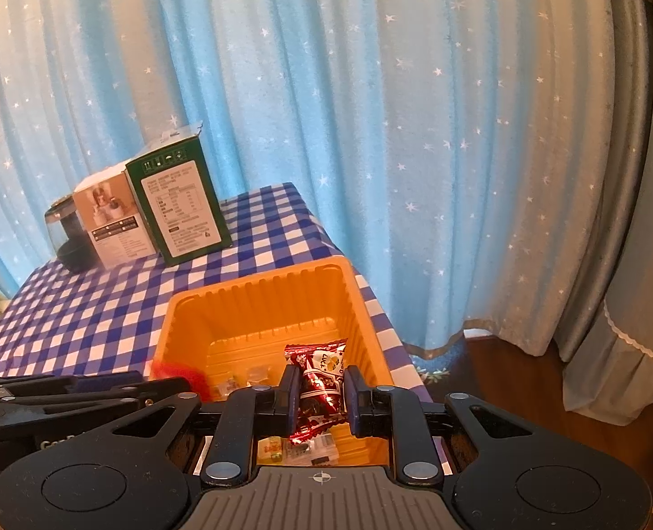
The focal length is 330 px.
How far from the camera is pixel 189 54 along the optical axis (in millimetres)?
657

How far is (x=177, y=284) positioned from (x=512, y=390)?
112.6 cm

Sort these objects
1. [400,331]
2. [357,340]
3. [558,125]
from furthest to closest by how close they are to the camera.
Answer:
[400,331]
[558,125]
[357,340]

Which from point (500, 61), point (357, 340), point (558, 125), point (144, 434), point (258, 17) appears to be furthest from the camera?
point (558, 125)

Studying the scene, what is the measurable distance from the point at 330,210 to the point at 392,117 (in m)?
0.305

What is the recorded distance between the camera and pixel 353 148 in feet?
2.578

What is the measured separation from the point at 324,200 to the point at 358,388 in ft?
2.672

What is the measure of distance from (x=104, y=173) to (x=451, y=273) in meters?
0.934

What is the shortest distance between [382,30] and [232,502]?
0.800 metres

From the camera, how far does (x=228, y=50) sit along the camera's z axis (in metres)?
0.613

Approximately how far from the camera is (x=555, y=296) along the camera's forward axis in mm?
935

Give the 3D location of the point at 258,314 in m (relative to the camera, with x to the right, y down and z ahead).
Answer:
(-0.079, 0.057, 0.382)

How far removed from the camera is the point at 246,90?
2.190 ft

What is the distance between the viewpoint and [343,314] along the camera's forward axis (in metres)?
0.345

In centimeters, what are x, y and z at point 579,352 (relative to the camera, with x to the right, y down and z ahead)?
(89.5, 28.4, 91.3)

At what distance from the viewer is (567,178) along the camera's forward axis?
753 millimetres

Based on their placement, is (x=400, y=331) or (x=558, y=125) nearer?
(x=558, y=125)

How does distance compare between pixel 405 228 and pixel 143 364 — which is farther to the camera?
pixel 405 228

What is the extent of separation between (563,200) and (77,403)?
1.077 meters

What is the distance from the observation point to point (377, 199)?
0.861 meters

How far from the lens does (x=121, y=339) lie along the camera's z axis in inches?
16.30

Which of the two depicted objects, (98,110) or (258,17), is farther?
(98,110)

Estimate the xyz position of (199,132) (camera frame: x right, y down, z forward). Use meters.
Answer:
(-0.202, -0.217, 0.488)
